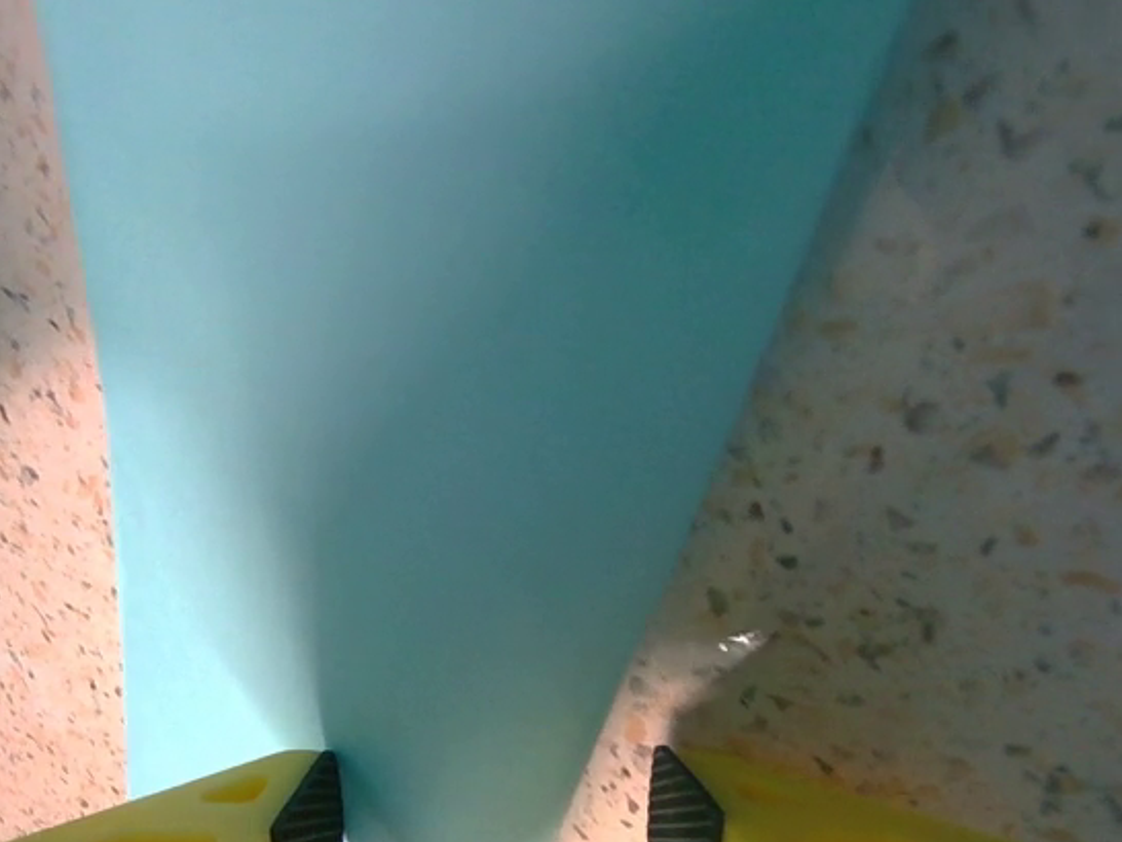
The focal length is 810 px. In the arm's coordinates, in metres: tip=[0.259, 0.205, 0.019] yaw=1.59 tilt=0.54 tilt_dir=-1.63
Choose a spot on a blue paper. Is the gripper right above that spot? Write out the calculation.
Blue paper: pixel (440, 401)
Going straight down, the gripper lands at: (545, 726)
Gap right in the picture ≈ -0.012 m
Gap up in the picture ≈ 0.042 m
Picture right, in the arm's axes = (cos(yaw), sin(yaw)) = (cos(1.59), sin(1.59)) = (-0.019, 1.000)
Picture up, in the arm's axes = (-sin(yaw), cos(yaw)) = (-1.000, -0.019)
Move = gap right × picture right + gap up × picture up = -0.012 × (-0.019, 1.000) + 0.042 × (-1.000, -0.019) = (-0.042, -0.013) m
Target = tip + move = (0.259, 0.205) + (-0.042, -0.013) = (0.217, 0.192) m
Length of the move = √((-0.042)² + (-0.013)²) = 0.044 m
Lined up (within 0.02 m)? 0.044 ≥ 0.02, so no
